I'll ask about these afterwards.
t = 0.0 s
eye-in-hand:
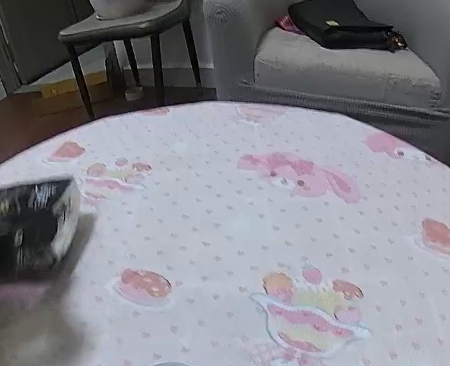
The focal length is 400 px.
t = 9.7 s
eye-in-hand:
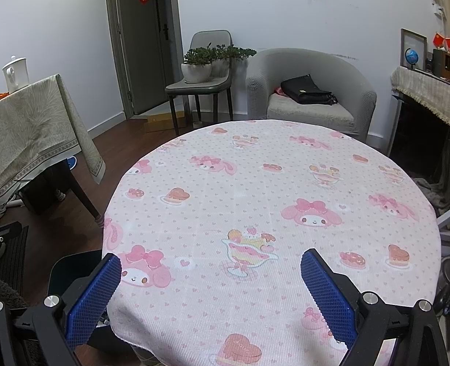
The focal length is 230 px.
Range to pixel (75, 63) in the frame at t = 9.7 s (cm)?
about 151.6 cm
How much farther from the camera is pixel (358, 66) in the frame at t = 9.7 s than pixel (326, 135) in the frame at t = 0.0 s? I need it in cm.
95.2 cm
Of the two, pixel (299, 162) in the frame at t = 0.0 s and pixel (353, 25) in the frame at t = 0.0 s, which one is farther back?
pixel (353, 25) in the frame at t = 0.0 s
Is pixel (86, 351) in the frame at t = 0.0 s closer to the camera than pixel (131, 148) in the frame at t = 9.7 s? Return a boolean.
true
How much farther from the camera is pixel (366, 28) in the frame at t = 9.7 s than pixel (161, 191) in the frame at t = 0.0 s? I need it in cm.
80.7 cm
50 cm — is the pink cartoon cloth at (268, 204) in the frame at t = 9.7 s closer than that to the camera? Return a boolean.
true
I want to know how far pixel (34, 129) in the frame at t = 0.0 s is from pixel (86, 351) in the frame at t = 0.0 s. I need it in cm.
about 170.4 cm
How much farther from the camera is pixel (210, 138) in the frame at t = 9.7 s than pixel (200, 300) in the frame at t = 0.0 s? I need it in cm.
24.7 cm
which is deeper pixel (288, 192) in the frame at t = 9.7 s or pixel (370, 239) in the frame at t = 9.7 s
pixel (288, 192) in the frame at t = 9.7 s
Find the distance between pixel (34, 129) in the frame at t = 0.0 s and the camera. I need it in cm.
about 163.2 cm
